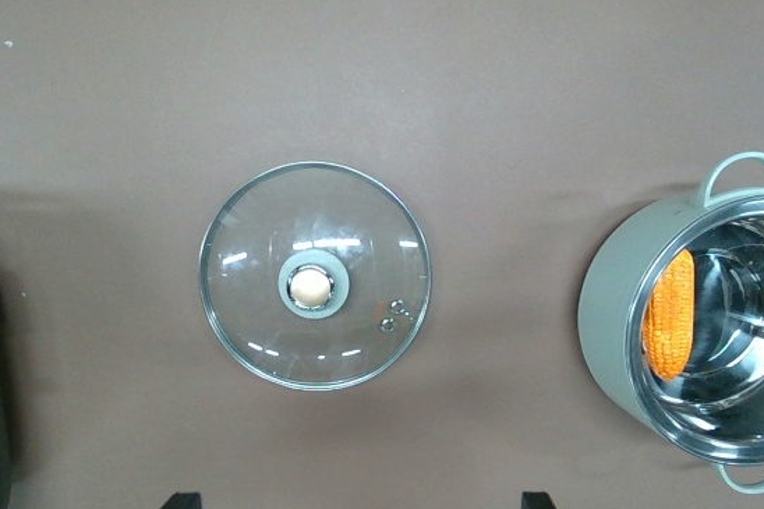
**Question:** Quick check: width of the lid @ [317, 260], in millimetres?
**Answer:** around 239 millimetres

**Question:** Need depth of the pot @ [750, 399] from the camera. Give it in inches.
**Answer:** around 21.5 inches

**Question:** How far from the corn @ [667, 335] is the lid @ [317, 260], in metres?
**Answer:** around 0.340 metres

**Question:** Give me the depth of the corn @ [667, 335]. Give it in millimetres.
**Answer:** around 501 millimetres

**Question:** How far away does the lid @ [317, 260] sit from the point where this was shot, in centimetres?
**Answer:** around 53.5 centimetres

